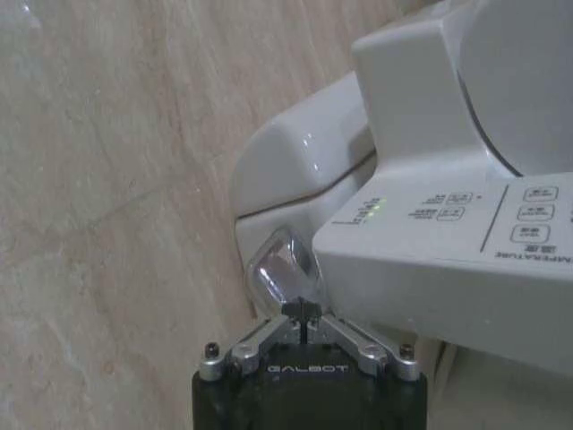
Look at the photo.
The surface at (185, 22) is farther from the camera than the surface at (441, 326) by 0.233 m.
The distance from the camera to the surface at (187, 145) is 0.336 m.
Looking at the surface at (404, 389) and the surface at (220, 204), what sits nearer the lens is the surface at (404, 389).
